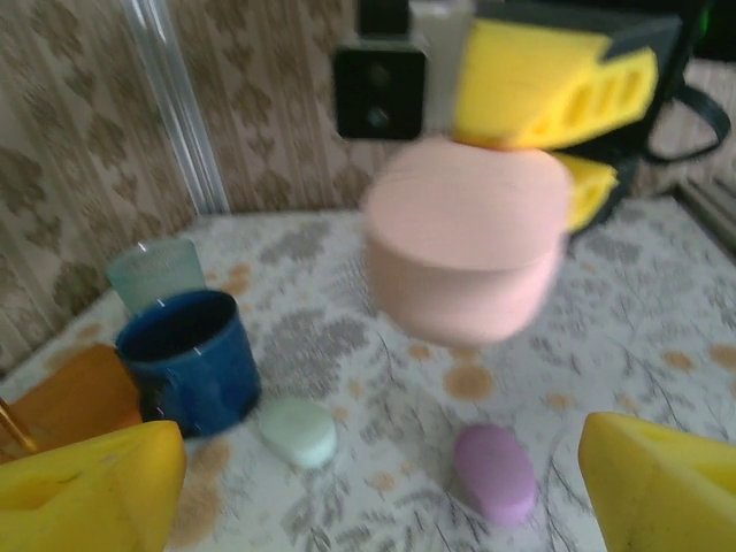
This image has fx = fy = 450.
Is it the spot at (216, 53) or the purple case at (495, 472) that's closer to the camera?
purple case at (495, 472)
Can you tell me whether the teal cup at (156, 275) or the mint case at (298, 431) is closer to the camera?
mint case
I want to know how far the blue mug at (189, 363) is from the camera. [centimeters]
29.8
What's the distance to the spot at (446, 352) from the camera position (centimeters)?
39.0
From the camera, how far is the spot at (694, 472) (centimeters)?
6.5
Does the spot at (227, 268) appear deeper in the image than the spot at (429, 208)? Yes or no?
yes
